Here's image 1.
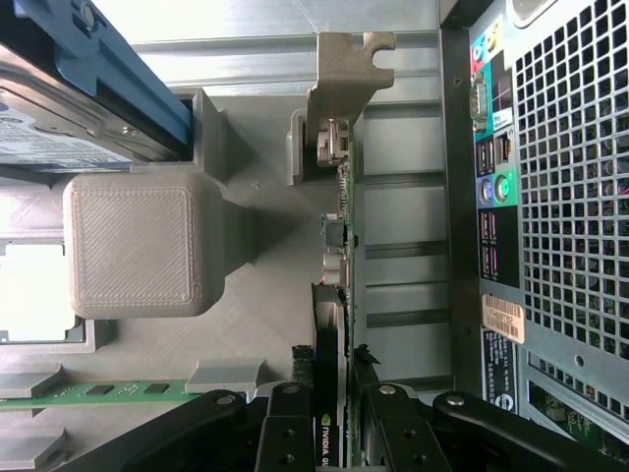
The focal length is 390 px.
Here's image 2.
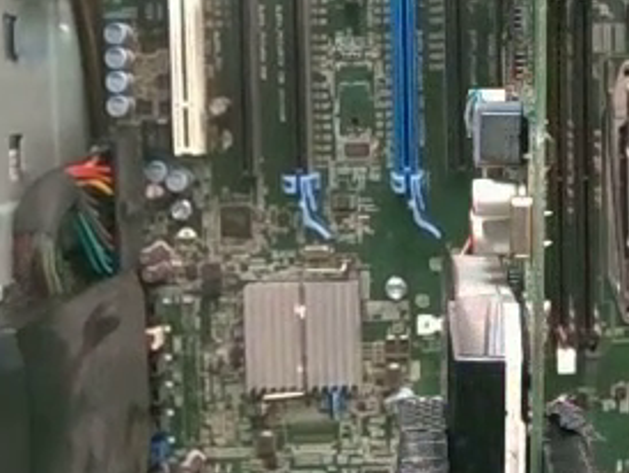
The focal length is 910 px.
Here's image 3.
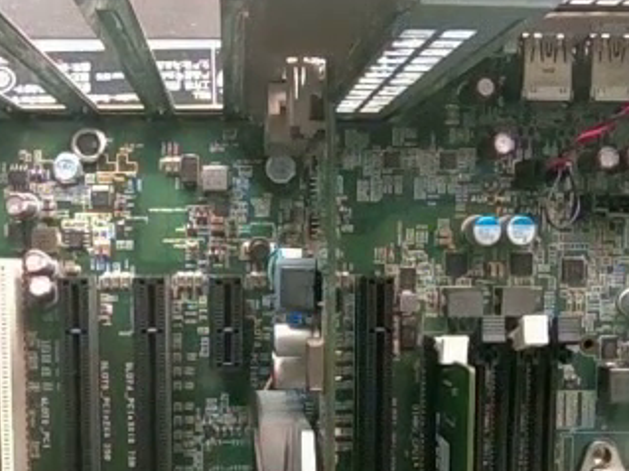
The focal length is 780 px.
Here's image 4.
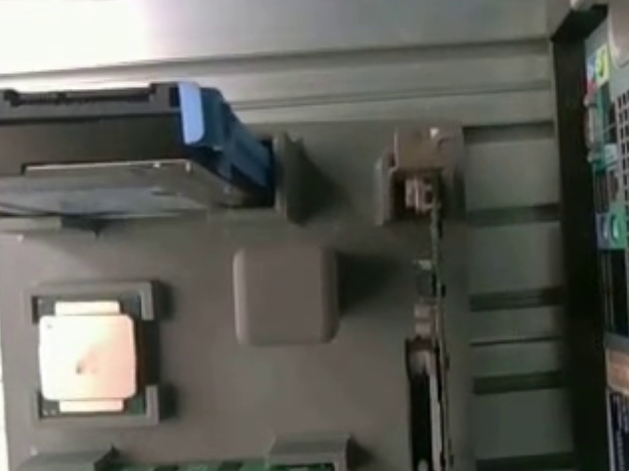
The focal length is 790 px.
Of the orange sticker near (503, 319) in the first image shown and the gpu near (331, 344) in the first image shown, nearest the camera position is the gpu.
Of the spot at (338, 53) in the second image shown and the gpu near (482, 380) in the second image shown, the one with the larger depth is the spot at (338, 53) in the second image shown.
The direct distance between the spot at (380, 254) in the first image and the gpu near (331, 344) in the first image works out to 9.7 cm.
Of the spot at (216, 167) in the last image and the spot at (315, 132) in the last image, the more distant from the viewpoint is the spot at (315, 132) in the last image.
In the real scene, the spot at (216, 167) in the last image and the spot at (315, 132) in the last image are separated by 13.6 cm, point to point.
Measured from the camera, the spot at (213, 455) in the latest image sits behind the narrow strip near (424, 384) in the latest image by 8.1 cm.
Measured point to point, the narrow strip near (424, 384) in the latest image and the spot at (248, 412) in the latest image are 11.1 cm apart.
